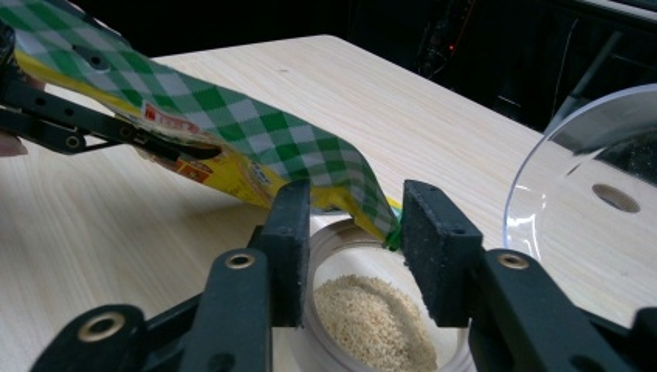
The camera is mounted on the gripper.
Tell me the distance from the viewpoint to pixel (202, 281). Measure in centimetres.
about 22.1 cm
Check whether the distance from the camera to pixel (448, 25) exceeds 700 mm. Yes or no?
yes
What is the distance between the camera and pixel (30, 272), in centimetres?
about 20.6 cm
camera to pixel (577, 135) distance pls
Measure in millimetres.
about 123 mm
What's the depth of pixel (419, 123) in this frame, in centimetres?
about 44.8 cm
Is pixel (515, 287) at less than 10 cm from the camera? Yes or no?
yes
